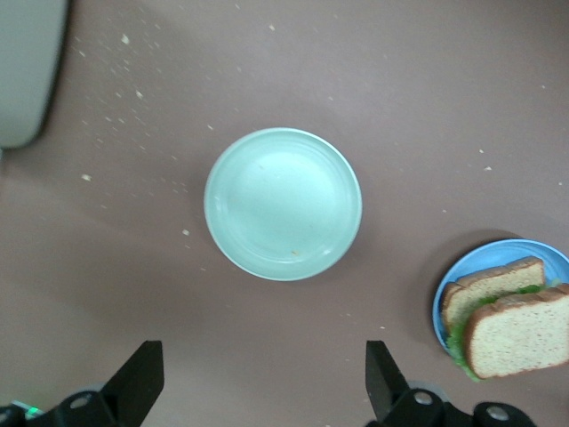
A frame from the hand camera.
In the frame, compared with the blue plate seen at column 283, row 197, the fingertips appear lower.
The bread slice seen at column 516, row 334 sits 42.1 centimeters from the camera.
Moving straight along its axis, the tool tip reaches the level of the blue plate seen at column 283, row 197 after 29.8 centimeters.
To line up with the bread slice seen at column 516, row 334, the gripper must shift right.
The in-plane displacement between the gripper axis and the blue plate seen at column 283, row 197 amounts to 0.4 centimeters to the right and 6.2 centimeters up.
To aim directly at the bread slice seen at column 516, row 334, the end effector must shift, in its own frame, down.
